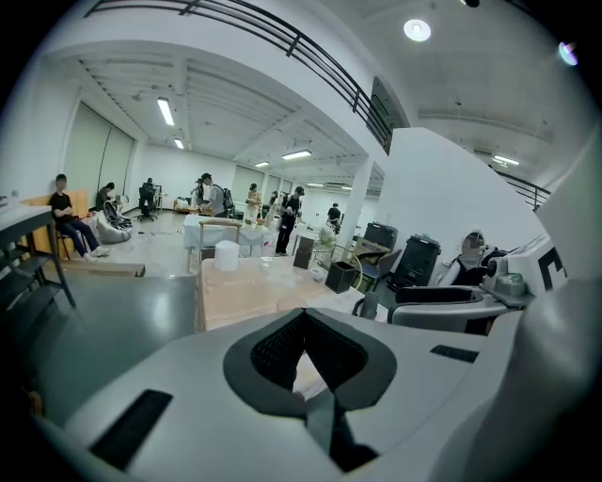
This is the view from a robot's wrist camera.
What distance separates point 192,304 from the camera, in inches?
41.4 in
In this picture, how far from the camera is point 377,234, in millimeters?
2522 mm
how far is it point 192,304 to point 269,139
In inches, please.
152.9 in
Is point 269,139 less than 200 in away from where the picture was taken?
Yes
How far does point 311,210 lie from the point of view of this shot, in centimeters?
571.0 cm
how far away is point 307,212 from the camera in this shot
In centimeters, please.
559.6 cm
